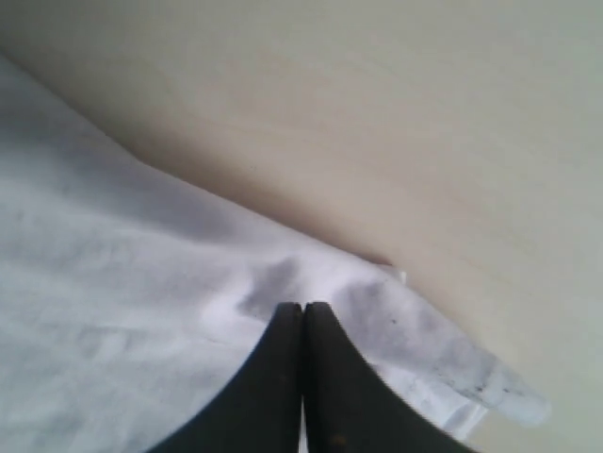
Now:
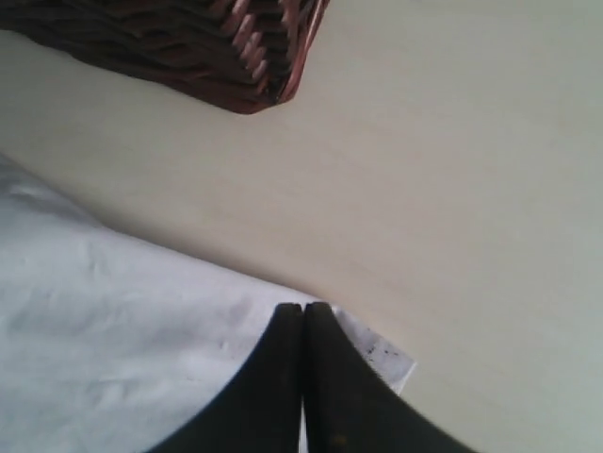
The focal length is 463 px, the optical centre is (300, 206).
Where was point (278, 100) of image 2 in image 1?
out of view
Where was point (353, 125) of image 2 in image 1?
out of view
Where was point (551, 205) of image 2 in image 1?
out of view
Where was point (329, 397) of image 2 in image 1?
on the gripper
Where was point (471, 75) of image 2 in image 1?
out of view
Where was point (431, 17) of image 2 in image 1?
out of view
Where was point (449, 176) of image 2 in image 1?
out of view
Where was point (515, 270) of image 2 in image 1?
out of view
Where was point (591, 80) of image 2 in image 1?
out of view
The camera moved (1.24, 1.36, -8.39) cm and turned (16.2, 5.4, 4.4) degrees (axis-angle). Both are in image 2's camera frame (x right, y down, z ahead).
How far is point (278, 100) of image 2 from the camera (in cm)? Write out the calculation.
In image 1: out of view, so can't triangulate
Depth by eye ≈ 23.9 cm
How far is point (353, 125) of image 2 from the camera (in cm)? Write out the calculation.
In image 1: out of view, so can't triangulate
Depth by eye ≈ 25.5 cm
